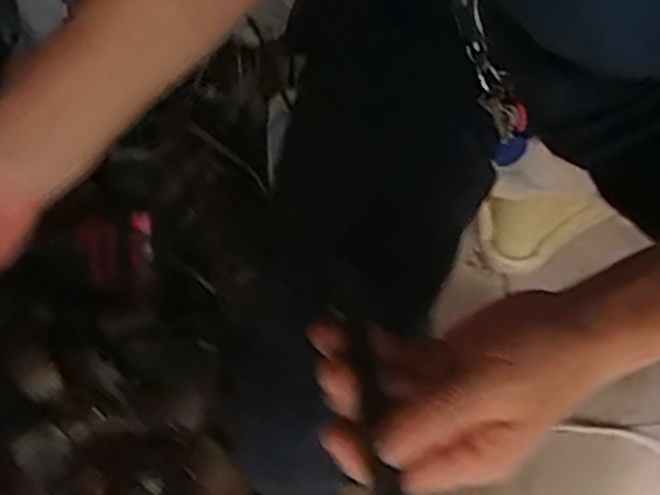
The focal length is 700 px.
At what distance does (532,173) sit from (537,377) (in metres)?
0.359

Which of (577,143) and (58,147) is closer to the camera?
(58,147)

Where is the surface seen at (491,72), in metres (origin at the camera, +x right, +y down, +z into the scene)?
(0.122, -0.132, 0.511)

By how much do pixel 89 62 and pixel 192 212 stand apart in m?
0.465

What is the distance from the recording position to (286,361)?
1.652ft

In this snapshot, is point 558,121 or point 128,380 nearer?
point 558,121

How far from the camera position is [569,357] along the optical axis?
1.078 feet

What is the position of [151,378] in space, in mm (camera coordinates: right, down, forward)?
(-209, 156, 868)

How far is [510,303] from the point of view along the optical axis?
37.2 cm

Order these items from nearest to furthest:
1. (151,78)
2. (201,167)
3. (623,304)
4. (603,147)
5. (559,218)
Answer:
(623,304), (151,78), (603,147), (559,218), (201,167)

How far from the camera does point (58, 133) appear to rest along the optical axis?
0.465 m

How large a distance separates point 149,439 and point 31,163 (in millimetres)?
481

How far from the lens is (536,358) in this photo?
32.7 centimetres

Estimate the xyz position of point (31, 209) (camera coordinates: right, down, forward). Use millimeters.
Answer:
(-200, -26, 506)

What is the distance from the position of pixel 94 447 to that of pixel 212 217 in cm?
30.1

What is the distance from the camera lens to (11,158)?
0.459m

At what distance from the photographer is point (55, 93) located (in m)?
0.457

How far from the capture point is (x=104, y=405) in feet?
2.737

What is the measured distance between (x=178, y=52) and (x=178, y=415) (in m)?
0.541

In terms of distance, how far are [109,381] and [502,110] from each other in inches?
22.16

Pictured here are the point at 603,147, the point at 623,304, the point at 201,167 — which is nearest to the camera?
the point at 623,304

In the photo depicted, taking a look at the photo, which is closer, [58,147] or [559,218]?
[58,147]

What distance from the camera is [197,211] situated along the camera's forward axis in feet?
2.999
